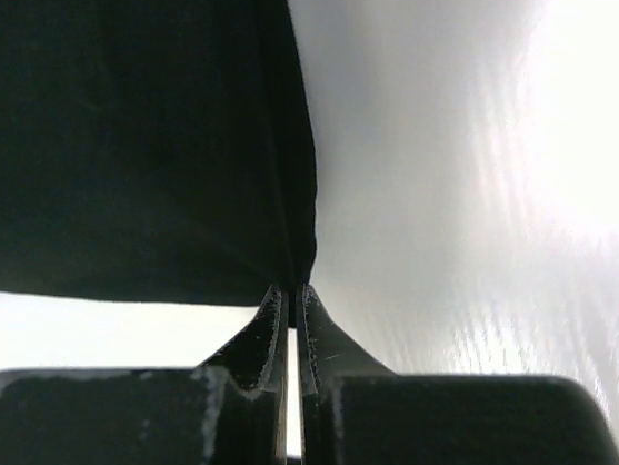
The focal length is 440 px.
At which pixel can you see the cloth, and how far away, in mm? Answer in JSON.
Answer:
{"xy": [115, 131], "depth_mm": 187}

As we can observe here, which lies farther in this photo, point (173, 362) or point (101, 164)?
point (173, 362)

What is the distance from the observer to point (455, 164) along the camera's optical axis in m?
0.146

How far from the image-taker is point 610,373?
0.161m

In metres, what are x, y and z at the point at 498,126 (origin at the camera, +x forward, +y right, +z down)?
(0.136, 0.058, -0.033)

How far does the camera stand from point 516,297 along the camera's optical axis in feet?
0.526

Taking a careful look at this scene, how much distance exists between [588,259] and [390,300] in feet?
0.232

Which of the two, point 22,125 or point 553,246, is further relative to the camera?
point 22,125

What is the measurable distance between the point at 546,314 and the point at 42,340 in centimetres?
28.9

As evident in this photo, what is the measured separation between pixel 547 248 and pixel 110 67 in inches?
7.02

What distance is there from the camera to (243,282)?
20.7 cm

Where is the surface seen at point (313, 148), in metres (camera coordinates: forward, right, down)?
(0.167, 0.002, -0.032)

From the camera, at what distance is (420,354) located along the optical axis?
18.8 cm

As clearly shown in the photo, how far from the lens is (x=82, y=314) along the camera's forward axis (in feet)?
0.860

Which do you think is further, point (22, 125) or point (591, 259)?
point (22, 125)

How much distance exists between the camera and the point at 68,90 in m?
0.186

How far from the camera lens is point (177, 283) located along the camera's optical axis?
0.220 m

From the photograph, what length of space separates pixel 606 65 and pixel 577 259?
0.060 m
